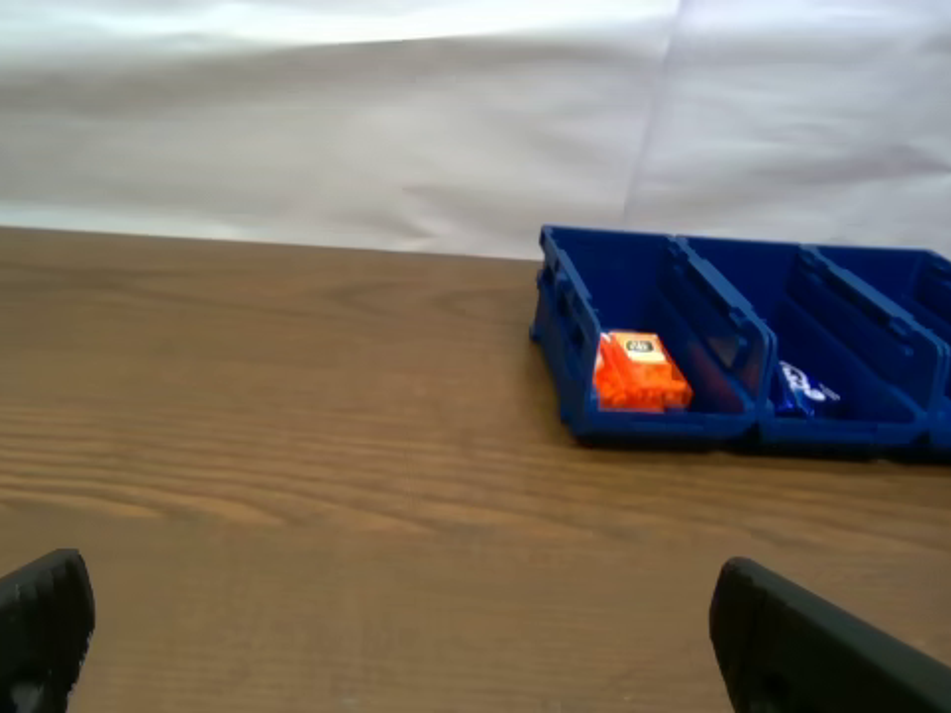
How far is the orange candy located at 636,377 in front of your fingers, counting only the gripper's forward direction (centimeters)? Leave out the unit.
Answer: 27.2
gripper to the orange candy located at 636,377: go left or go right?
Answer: right
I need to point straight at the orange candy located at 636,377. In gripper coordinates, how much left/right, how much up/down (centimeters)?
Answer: right: 12.9; down: 10.5
